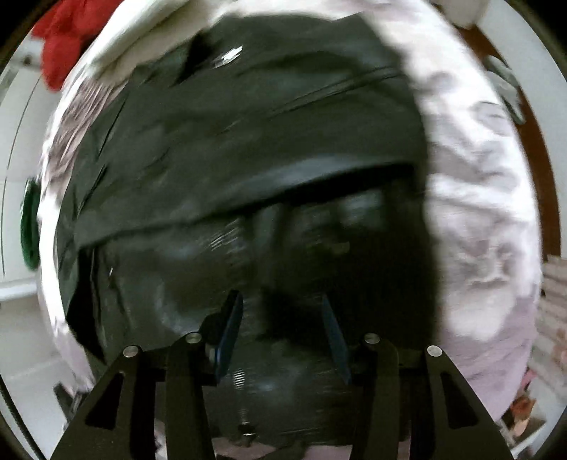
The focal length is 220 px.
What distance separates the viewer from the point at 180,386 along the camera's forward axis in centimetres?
4.7

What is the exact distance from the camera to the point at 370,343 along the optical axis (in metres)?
0.07

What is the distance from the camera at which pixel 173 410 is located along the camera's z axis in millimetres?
38

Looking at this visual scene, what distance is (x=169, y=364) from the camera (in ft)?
0.18

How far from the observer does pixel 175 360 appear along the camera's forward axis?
0.06m

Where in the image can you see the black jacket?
[227, 142]

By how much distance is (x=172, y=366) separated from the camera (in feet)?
0.18
